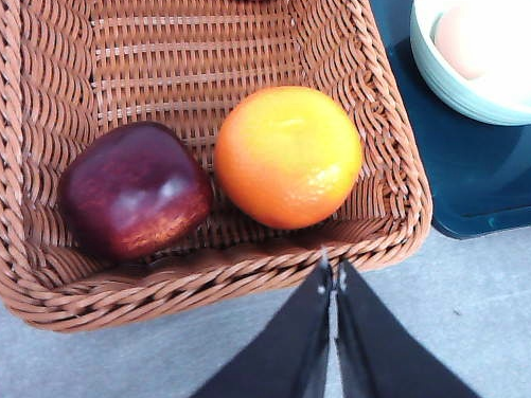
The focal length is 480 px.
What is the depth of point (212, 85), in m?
0.306
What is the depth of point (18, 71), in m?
0.224
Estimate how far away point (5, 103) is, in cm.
21.7
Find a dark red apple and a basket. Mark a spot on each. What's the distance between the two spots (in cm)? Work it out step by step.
Dark red apple: at (135, 193), depth ≈ 20.9 cm
Basket: at (94, 55), depth ≈ 29.2 cm
Offset in the image plane ≈ 9.7 cm
Depth offset = 29.2 − 20.9 = 8.3 cm
Total distance = √(offset in the image plane² + depth offset²) = √(9.7² + 8.3²) = 12.8 cm
